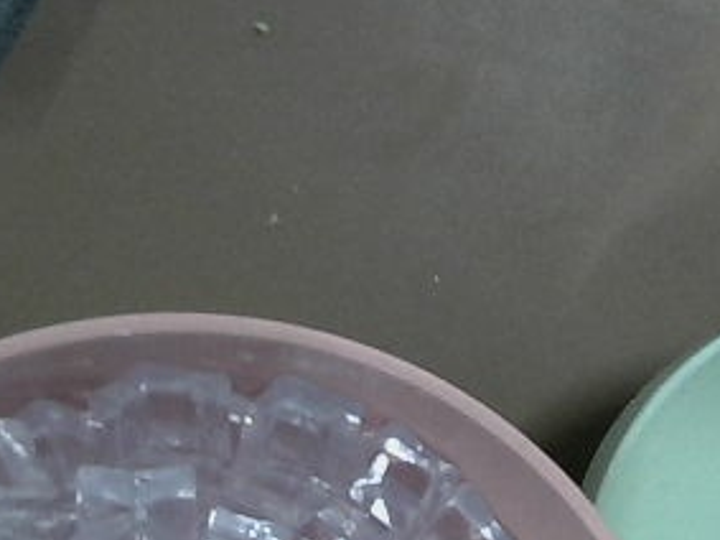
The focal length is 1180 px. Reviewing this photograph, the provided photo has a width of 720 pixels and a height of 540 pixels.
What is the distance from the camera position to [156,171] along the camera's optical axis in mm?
305

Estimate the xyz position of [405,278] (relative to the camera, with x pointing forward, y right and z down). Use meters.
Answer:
(0.314, 0.012, 0.002)

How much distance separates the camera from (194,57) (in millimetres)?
308

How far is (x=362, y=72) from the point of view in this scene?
315mm

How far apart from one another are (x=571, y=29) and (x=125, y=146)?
0.12 meters

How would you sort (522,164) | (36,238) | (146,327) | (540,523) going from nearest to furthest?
(146,327) → (540,523) → (36,238) → (522,164)

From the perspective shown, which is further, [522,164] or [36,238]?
[522,164]

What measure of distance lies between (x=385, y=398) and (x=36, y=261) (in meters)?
0.11

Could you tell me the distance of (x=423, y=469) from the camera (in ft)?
0.82

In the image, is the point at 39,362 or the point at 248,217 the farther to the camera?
the point at 248,217

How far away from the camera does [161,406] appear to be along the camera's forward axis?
0.24m

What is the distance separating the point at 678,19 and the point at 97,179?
0.537 feet

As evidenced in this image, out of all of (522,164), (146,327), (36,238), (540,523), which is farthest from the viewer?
(522,164)

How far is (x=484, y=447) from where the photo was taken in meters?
0.23

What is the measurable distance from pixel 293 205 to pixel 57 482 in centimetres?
10.4

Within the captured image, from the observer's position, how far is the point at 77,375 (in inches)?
9.07

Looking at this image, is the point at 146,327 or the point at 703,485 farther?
the point at 703,485

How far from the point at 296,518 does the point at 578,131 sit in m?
0.14

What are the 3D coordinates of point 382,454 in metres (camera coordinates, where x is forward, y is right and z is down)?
(0.248, 0.005, 0.039)

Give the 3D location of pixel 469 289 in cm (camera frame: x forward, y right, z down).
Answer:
(31.6, 2.9, 0.5)

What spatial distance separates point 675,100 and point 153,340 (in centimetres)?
17.9

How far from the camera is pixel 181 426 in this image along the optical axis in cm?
24.3

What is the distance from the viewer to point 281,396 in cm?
24.3
